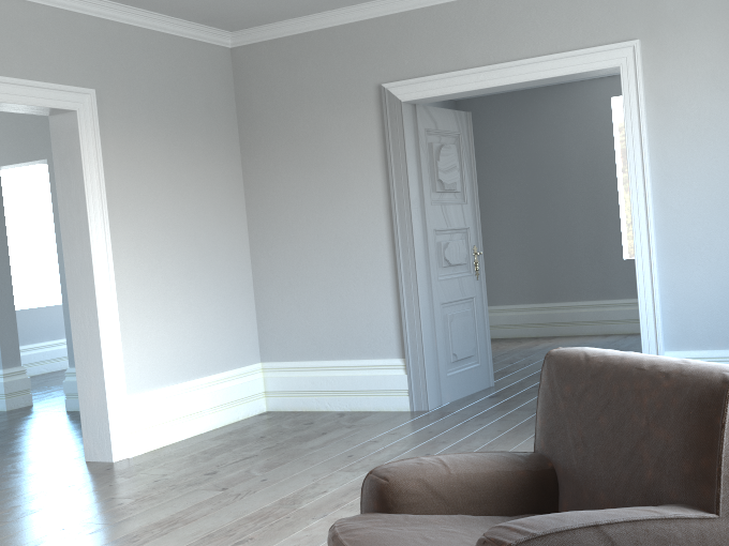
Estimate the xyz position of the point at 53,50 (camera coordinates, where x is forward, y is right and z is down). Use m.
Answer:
(5.51, -1.76, -1.26)

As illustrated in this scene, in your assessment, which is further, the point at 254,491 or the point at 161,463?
the point at 161,463

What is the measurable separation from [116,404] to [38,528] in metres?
1.41

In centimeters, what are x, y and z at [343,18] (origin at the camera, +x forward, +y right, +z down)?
(645, -14, -172)

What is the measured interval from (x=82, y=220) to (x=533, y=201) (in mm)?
5644

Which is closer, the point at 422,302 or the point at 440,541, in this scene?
the point at 440,541

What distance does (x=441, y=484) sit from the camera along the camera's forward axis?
2456mm

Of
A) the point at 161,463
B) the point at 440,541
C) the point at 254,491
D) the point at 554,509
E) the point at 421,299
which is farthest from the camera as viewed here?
the point at 421,299

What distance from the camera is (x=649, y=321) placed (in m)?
5.58

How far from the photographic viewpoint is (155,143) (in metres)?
6.20

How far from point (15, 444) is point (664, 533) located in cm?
557

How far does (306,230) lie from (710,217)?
2.76 metres

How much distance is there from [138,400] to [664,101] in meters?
3.62

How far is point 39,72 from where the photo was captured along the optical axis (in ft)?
17.8

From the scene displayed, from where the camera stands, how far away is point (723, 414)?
2.00m

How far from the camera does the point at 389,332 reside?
648 centimetres

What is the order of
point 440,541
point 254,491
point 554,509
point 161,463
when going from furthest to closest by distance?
point 161,463 > point 254,491 > point 554,509 > point 440,541

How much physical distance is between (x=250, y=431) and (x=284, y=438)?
415mm

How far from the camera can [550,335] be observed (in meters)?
10.1

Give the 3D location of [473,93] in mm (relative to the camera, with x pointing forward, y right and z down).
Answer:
(6190, 712, -1172)

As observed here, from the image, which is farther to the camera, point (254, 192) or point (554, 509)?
point (254, 192)

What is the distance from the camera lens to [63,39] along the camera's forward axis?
5587 mm

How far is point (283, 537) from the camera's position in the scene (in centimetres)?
382
